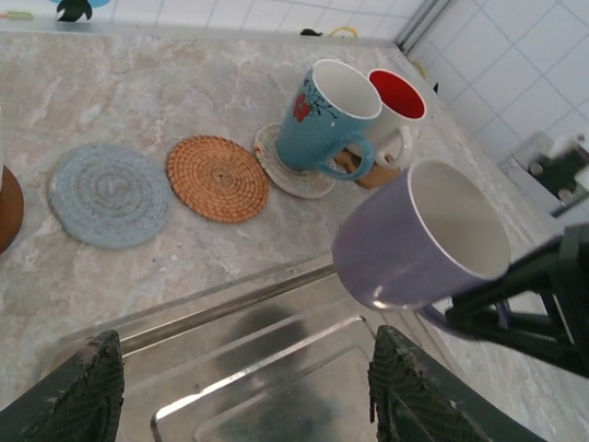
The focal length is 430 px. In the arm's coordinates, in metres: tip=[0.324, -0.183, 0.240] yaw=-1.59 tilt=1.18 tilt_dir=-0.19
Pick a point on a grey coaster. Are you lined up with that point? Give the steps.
Grey coaster: at (109, 194)
Spot straight below the gripper: below the picture
Gap right in the picture ~ -0.034 m
Gap up in the picture ~ 0.203 m
Picture right, in the arm's axes = (cos(yaw), sin(yaw)) = (cos(-1.59), sin(-1.59)) = (-0.019, -1.000)
Picture up, in the arm's axes = (-sin(yaw), cos(yaw)) = (1.000, -0.019)
Move = gap right * picture right + gap up * picture up = -0.034 * (-0.019, -1.000) + 0.203 * (1.000, -0.019) = (0.204, 0.030) m
New position = tip + move = (0.324, -0.183) + (0.204, 0.030) = (0.528, -0.153) m
Length of the move = sqrt(0.204**2 + 0.030**2) = 0.206 m
Lined up (within 0.02 m)? 0.206 >= 0.02, so no
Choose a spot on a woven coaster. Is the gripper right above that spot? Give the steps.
Woven coaster: at (216, 177)
Spot straight below the gripper: below the picture
Gap right in the picture ~ 0.063 m
Gap up in the picture ~ 0.255 m
Picture right, in the arm's axes = (cos(yaw), sin(yaw)) = (cos(-1.59), sin(-1.59)) = (-0.019, -1.000)
Picture up, in the arm's axes = (-sin(yaw), cos(yaw)) = (1.000, -0.019)
Move = gap right * picture right + gap up * picture up = 0.063 * (-0.019, -1.000) + 0.255 * (1.000, -0.019) = (0.254, -0.068) m
New position = tip + move = (0.324, -0.183) + (0.254, -0.068) = (0.578, -0.251) m
Length of the move = sqrt(0.254**2 + (-0.068)**2) = 0.263 m
Lined up (within 0.02 m)? 0.263 >= 0.02, so no
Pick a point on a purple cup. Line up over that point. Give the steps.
Purple cup: at (407, 240)
Spot straight below the gripper: below the picture
Gap right in the picture ~ 0.137 m
Gap up in the picture ~ 0.110 m
Picture right, in the arm's axes = (cos(yaw), sin(yaw)) = (cos(-1.59), sin(-1.59)) = (-0.019, -1.000)
Picture up, in the arm's axes = (-sin(yaw), cos(yaw)) = (1.000, -0.019)
Move = gap right * picture right + gap up * picture up = 0.137 * (-0.019, -1.000) + 0.110 * (1.000, -0.019) = (0.107, -0.139) m
New position = tip + move = (0.324, -0.183) + (0.107, -0.139) = (0.431, -0.322) m
Length of the move = sqrt(0.107**2 + (-0.139)**2) = 0.175 m
Already lined up (within 0.02 m)? 0.175 >= 0.02, so no
